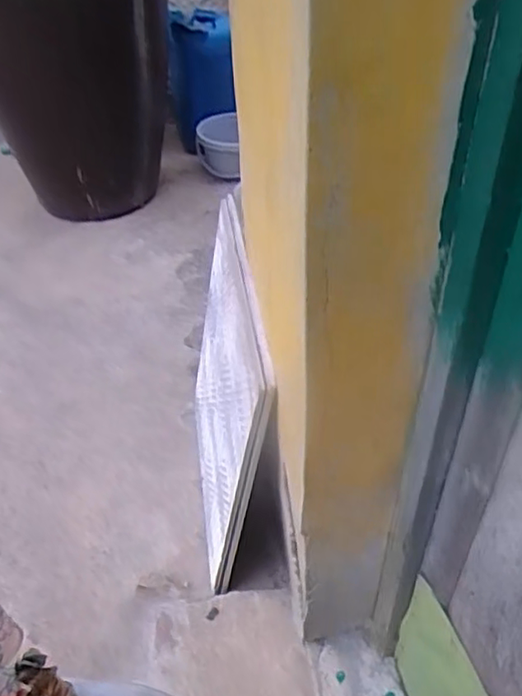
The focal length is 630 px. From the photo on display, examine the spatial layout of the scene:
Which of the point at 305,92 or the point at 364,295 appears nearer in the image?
the point at 305,92

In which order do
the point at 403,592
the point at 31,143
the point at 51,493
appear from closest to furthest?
the point at 403,592 → the point at 51,493 → the point at 31,143

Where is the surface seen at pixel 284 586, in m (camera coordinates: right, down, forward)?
(0.041, 0.412, 1.043)

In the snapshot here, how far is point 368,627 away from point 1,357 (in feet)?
3.521

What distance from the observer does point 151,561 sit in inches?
42.91

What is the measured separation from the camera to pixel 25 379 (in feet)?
4.686

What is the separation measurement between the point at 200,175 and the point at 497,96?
1.727 m

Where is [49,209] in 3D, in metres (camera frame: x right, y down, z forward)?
(-0.610, -0.395, 1.856)

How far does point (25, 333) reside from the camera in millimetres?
1553

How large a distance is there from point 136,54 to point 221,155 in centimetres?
46.1

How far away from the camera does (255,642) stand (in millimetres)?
933

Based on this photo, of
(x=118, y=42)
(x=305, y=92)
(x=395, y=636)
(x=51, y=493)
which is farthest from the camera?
(x=118, y=42)

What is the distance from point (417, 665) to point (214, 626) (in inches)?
13.83

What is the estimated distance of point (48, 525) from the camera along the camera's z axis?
1.145 m

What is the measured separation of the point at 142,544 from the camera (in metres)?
1.118

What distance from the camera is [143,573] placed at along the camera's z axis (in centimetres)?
107.1

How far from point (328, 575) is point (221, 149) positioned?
1507 mm

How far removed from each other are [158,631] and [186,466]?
34.7 cm

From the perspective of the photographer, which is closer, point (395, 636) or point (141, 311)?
point (395, 636)

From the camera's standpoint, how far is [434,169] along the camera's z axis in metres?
0.443

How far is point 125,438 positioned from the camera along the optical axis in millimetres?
1289

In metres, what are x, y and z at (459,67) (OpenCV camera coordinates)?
(0.122, -0.171, 0.409)
